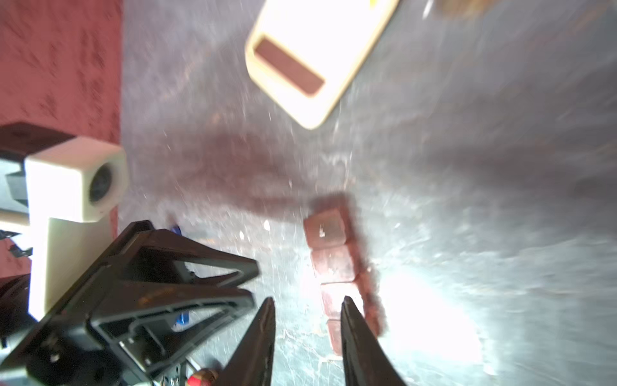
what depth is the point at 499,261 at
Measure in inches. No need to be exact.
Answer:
6in
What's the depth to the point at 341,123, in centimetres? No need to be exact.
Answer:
21cm
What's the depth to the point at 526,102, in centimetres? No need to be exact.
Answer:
14cm
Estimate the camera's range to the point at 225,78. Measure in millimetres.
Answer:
304mm
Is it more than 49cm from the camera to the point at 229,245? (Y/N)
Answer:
N
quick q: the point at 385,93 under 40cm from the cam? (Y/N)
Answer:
Y
